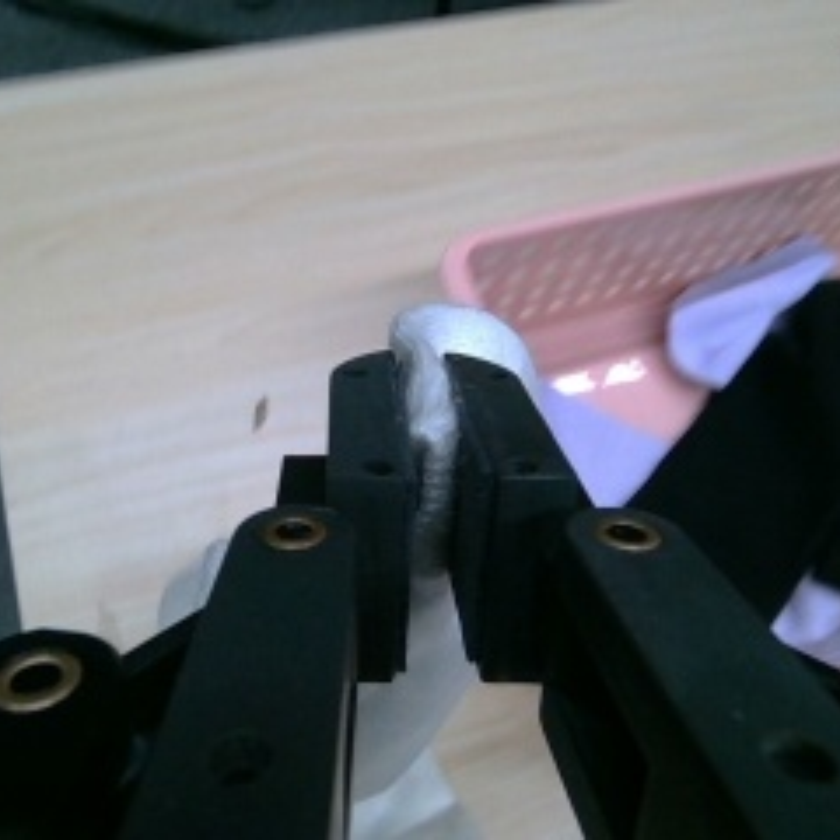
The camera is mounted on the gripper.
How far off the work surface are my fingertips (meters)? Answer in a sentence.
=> The tips are 0.211 m up.
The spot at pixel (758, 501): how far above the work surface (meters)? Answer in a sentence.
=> It's 0.018 m up.
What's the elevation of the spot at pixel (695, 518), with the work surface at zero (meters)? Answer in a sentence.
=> Its height is 0.016 m.
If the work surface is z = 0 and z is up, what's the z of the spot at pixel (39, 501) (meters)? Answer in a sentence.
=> It's 0.000 m up.
